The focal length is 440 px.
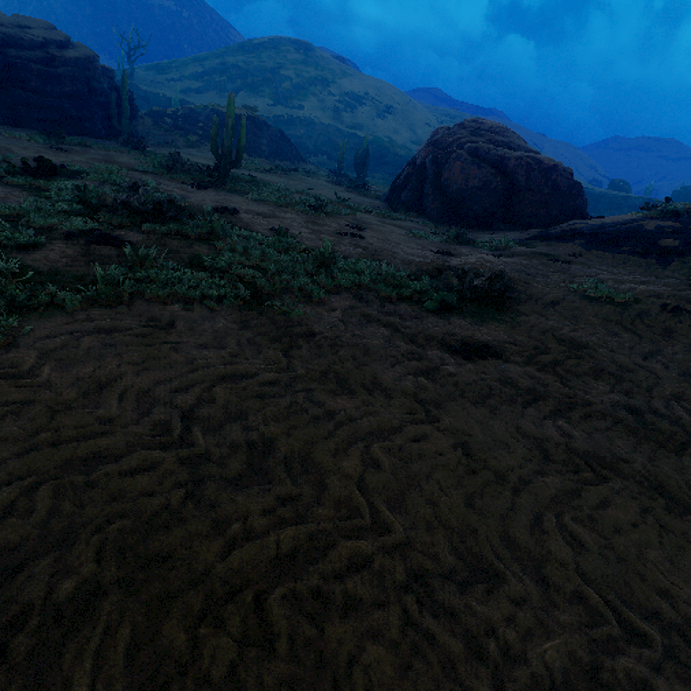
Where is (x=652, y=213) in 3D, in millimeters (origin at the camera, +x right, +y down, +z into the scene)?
(9219, -3934, 12706)

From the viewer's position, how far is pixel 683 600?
7.52 feet

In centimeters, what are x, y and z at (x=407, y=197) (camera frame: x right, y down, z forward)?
(311, -719, 2156)

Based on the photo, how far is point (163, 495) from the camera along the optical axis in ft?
8.18

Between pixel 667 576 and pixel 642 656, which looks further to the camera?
pixel 667 576

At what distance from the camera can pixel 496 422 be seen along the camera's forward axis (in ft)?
12.5

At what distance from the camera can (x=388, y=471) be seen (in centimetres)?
301

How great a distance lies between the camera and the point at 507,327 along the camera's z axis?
21.0ft

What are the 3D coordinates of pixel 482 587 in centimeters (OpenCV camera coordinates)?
(73, 129, 222)

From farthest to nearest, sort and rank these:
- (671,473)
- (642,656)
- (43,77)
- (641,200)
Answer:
1. (641,200)
2. (43,77)
3. (671,473)
4. (642,656)

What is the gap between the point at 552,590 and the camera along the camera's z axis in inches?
89.5

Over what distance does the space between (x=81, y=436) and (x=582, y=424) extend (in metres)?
4.12

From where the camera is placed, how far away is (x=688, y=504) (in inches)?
123

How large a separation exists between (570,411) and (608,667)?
107 inches

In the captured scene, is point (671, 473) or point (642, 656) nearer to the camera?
point (642, 656)

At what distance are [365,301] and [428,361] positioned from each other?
2049mm

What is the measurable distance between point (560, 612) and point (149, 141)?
119 ft

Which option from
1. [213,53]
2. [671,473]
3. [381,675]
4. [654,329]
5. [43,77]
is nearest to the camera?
[381,675]

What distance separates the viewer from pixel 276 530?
2.38 m

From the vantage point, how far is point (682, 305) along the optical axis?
7266mm

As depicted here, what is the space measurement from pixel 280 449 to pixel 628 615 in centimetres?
224

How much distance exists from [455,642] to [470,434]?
188cm

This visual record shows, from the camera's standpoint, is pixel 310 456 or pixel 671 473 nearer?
pixel 310 456
